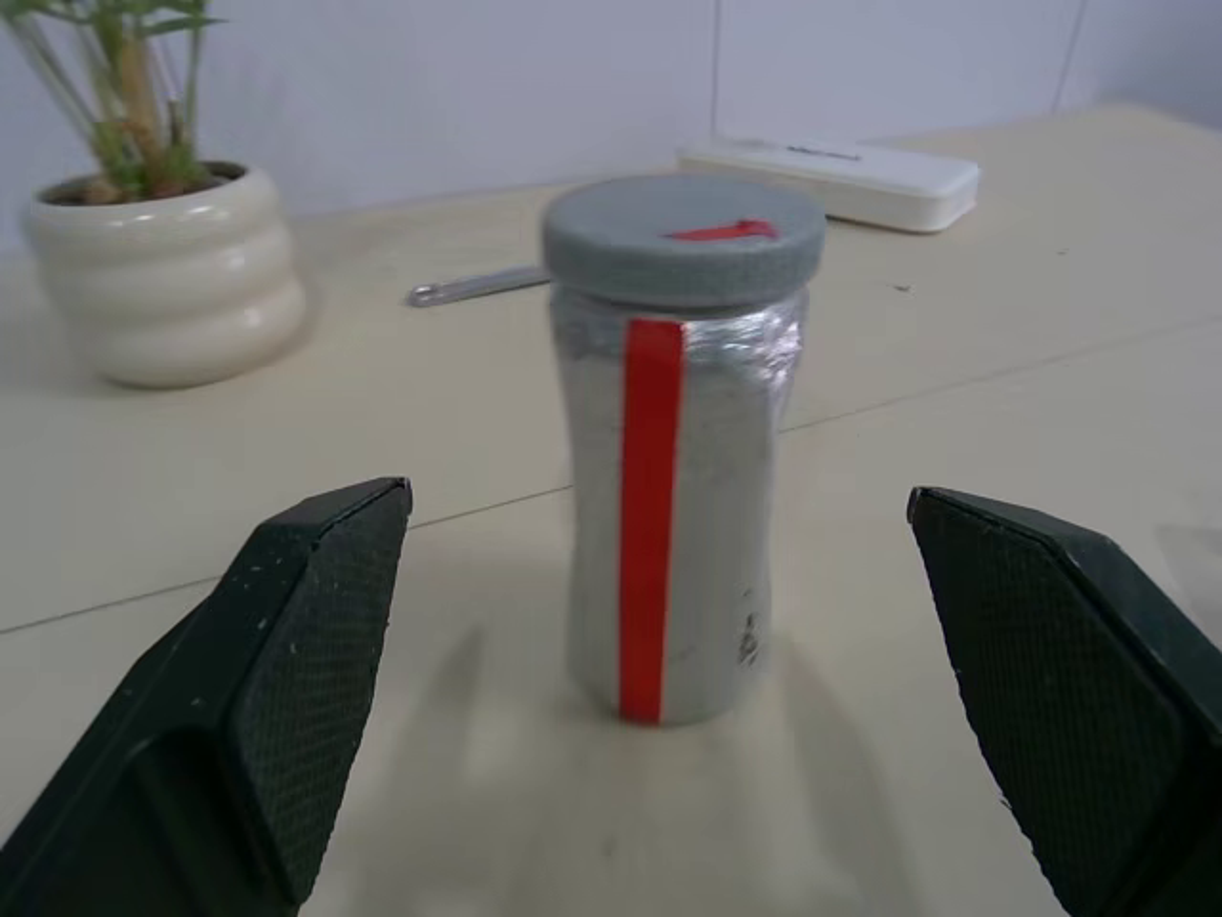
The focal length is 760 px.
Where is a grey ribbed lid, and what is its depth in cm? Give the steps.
Location: (608, 247)
Endpoints: (543, 240), (821, 240)
Size in the image = 821 - 543 = 278 px
Actual size ≈ 4.6 cm
Distance from the camera = focal length × actual size / size in the image = 760 × 4.6 / 278 = 12.6 cm
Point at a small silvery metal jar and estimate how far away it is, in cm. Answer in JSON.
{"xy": [680, 272], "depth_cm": 11.8}
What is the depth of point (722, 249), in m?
0.117
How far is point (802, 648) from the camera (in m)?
0.204
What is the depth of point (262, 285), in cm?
34.1
